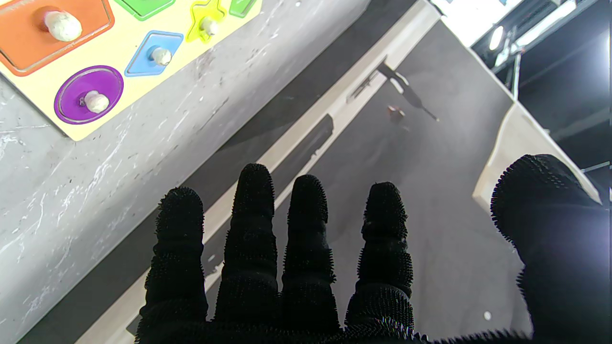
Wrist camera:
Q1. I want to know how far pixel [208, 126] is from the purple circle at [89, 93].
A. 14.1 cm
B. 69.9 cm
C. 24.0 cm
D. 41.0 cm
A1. C.

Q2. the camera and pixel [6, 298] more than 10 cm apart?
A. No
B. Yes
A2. B.

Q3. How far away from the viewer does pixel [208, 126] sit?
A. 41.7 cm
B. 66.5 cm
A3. A.

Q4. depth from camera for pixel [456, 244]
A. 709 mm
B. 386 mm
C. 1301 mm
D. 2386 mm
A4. A.

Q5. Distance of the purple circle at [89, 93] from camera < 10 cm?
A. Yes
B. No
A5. B.

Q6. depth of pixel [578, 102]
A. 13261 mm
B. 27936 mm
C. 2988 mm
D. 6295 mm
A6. C.

